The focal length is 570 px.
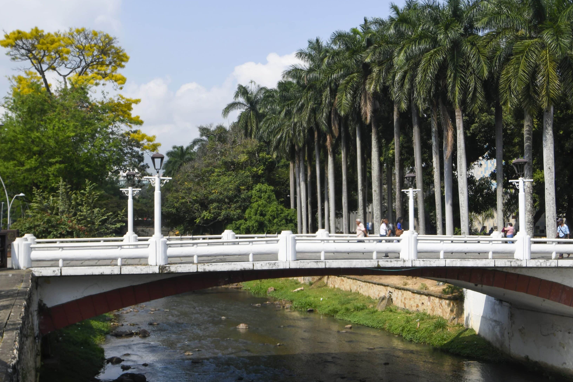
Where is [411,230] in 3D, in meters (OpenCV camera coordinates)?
(4.27, 1.36, 19.58)

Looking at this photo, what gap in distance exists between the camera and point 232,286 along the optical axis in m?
50.6

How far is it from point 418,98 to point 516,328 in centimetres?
1390

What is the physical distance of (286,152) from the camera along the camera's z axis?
5535 cm

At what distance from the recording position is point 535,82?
89.1 ft

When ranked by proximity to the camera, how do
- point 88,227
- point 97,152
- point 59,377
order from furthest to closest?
point 97,152
point 88,227
point 59,377

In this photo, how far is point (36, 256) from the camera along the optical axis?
51.7ft

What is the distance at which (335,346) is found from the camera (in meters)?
27.6

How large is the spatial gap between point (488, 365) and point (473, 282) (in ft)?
22.4

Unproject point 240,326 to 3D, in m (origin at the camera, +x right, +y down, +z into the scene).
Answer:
(-2.53, 7.54, 31.78)

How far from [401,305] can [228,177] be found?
91.5 feet

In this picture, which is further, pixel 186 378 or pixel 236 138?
pixel 236 138

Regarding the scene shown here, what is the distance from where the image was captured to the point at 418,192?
3513cm

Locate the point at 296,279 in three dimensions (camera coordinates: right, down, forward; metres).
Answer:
(0.79, 7.03, 45.80)

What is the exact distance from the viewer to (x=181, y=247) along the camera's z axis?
16.9 meters

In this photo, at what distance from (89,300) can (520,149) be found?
29068 millimetres

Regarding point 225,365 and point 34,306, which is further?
point 225,365

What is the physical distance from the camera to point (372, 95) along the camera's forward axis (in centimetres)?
4004

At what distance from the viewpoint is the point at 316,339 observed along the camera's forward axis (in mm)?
29248

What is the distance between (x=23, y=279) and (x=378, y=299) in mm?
23613

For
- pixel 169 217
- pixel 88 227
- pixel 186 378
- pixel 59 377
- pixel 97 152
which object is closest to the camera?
pixel 59 377

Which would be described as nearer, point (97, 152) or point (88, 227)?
point (88, 227)

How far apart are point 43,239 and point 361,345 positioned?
15835mm
